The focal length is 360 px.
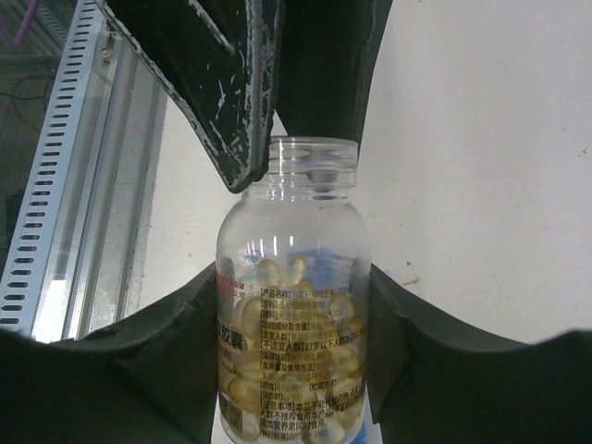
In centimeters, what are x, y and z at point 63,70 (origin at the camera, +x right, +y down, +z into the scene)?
(-25.7, -16.9, 39.2)

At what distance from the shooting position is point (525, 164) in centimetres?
33.9

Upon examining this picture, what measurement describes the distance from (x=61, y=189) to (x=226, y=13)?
0.33 meters

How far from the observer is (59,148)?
359 mm

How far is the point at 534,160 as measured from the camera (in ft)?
1.12

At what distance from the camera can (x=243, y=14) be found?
0.09m

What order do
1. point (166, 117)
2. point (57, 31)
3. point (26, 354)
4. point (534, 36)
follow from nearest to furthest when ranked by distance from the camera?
1. point (26, 354)
2. point (166, 117)
3. point (534, 36)
4. point (57, 31)

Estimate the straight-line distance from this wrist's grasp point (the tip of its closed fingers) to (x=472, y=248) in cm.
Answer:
22.6

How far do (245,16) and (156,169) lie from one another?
286 mm

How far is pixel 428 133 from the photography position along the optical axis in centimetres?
35.1

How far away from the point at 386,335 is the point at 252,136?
65mm

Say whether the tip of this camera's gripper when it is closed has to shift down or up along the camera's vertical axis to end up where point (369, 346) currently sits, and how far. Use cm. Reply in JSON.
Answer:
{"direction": "down", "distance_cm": 2.3}

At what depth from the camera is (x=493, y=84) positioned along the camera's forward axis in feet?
1.21

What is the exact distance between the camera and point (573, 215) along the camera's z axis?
0.32m

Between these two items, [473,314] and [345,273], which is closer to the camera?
[345,273]

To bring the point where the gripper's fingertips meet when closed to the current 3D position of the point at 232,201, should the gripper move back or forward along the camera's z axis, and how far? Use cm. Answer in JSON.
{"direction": "forward", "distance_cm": 18.3}

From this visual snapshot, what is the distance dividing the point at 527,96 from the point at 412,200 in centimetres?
17.3

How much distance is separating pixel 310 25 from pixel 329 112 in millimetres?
33

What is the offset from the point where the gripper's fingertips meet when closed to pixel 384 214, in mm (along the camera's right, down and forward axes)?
(80, -27, 176)

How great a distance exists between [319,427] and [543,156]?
0.35 metres

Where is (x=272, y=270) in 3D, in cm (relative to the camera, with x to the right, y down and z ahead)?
(-0.7, 1.3, 10.2)

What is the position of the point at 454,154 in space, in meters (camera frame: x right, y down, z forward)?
(0.151, -0.068, 0.344)

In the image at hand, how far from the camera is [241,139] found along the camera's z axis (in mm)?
95

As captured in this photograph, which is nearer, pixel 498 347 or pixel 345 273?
pixel 498 347

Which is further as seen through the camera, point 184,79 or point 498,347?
point 184,79

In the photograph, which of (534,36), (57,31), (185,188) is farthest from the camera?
(57,31)

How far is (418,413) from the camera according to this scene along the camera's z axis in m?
0.07
